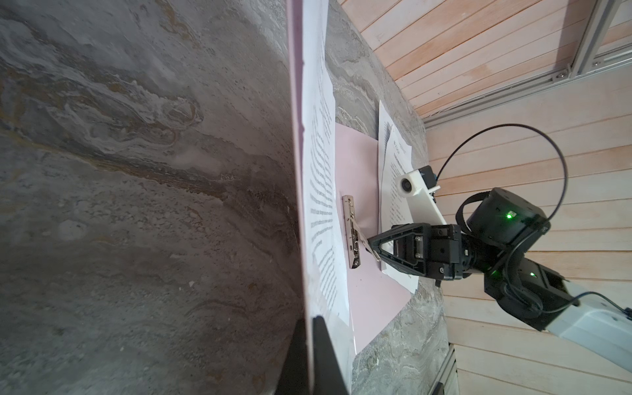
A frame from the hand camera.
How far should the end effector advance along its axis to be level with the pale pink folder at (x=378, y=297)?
Still 19.8 centimeters.
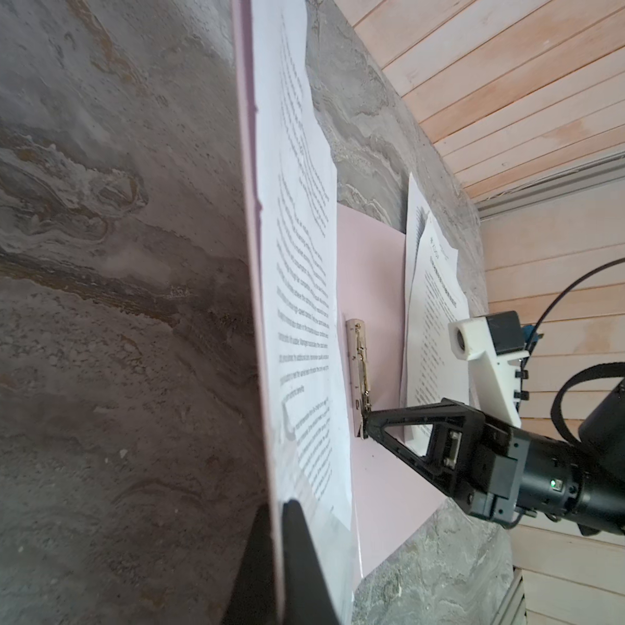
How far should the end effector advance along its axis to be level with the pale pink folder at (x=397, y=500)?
Still 17.5 centimeters.
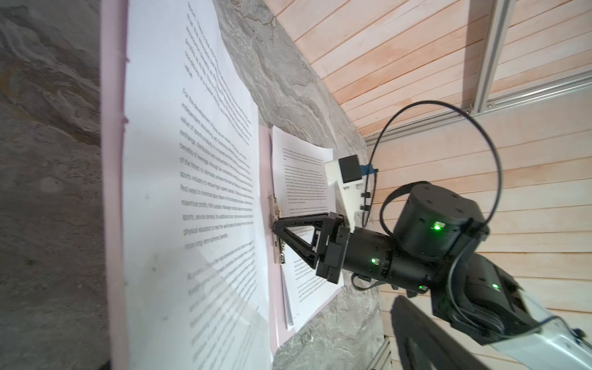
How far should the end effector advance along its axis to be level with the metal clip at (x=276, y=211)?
Still 20.8 centimeters.
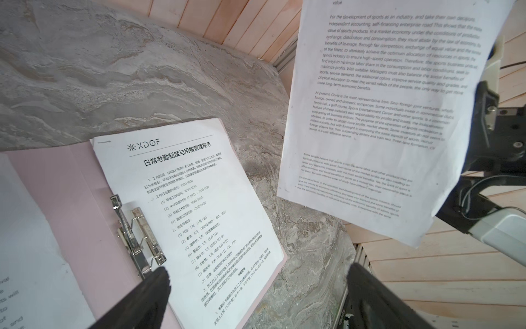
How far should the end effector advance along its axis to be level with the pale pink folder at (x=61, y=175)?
Still 11.4 centimeters.
